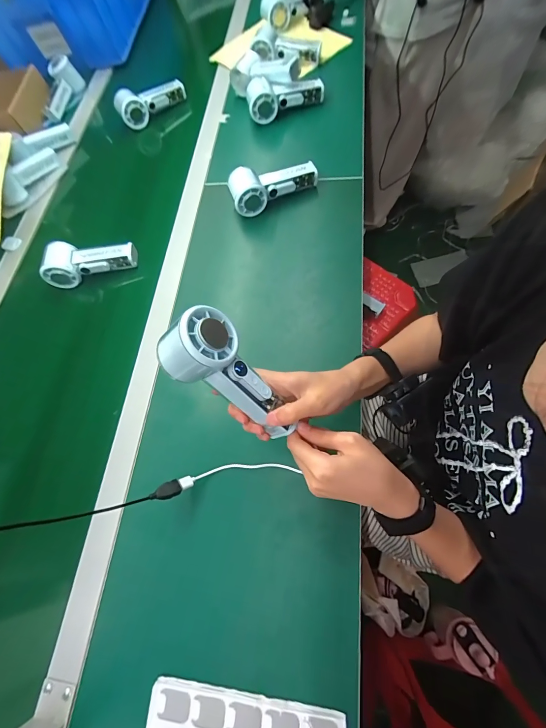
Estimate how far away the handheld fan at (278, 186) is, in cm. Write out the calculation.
Endpoints: (234, 206), (314, 165)
Real size: about 15.4 cm
Apparent size = sqrt((314 - 234)^2 + (206 - 165)^2) = 90 px
Focal length: about 320 px
Depth = focal length * real size / apparent size = 320 * 15.4 / 90 = 54.8 cm
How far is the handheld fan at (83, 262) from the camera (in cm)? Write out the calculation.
Endpoints: (40, 264), (137, 266)
Real size: about 16.6 cm
Apparent size = sqrt((137 - 40)^2 + (266 - 264)^2) = 97 px
Depth = focal length * real size / apparent size = 320 * 16.6 / 97 = 54.8 cm
